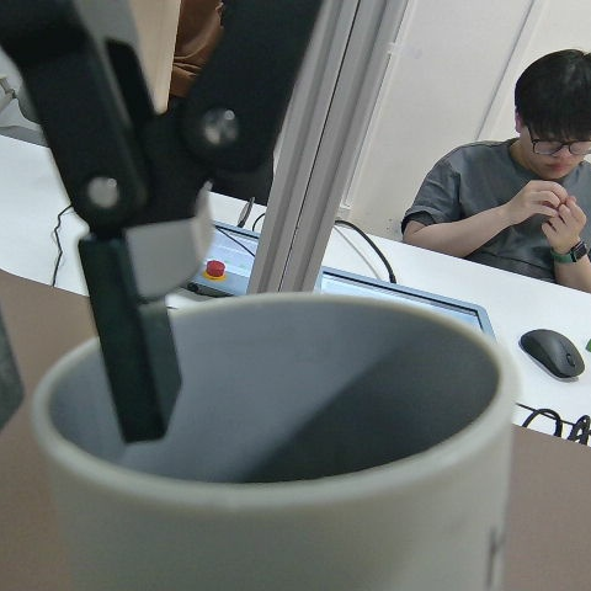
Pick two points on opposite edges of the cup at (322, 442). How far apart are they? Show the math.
Actual span ≈ 7.5 cm
Edge pixels: (38, 442), (510, 442)
Apparent span = 510 - 38 = 472 px
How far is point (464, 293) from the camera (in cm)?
107.0
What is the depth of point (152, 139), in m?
0.093
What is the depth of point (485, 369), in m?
0.107
